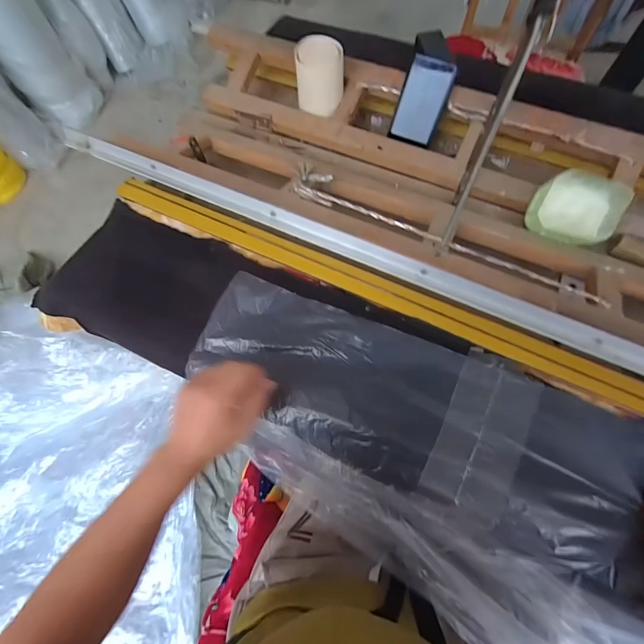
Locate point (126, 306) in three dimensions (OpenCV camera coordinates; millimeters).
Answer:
(-312, -24, 533)

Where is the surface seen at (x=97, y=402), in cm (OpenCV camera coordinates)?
(-77.3, 27.7, 114.5)

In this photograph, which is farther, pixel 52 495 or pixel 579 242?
pixel 52 495

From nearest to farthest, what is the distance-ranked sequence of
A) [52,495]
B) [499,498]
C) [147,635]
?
[499,498] < [147,635] < [52,495]

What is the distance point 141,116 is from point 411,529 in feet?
7.85

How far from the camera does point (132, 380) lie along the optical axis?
3.726 feet

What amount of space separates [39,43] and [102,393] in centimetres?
169.9

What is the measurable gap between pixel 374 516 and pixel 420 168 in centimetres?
49.7

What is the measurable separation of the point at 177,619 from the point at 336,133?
127.9 centimetres

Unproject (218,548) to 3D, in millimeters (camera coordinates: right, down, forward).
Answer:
(-318, 693, 1020)

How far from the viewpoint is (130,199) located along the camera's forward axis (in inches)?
23.17

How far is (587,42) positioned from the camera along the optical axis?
3.284 feet

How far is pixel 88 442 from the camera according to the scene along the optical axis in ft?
3.67

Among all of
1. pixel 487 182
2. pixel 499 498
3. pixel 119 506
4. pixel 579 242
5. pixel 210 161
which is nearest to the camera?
pixel 119 506

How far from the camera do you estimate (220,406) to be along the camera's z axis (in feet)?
1.18

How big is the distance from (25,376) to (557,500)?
4.626ft

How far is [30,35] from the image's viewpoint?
4.995 ft

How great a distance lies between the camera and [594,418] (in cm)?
41.9

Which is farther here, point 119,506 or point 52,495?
point 52,495

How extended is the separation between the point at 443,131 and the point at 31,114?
2006 mm

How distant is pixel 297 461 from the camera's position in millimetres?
442

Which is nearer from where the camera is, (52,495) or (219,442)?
(219,442)

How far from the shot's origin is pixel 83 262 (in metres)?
0.54
